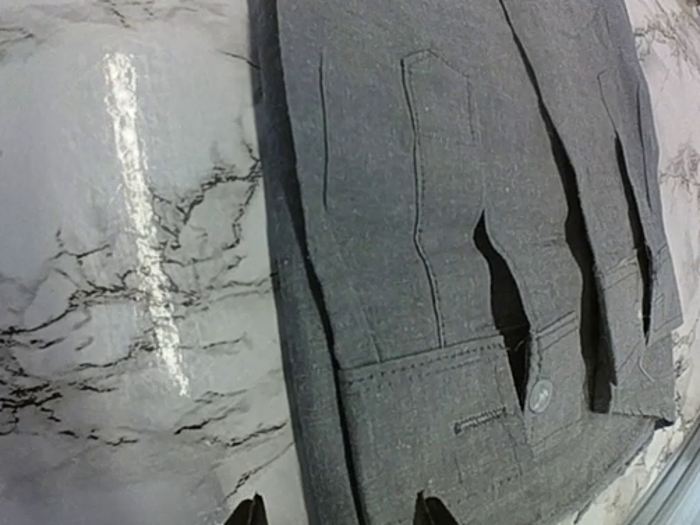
Which direction, left or right, do you sweep the button at (540, 396) to get it farther from the gripper, as the camera sees it?
Answer: Right
Suppose two copies of the button at (540, 396) slid sideways at the same speed in opposite directions. Which way, left or right, is the one that exits the photo first going?
Answer: Right
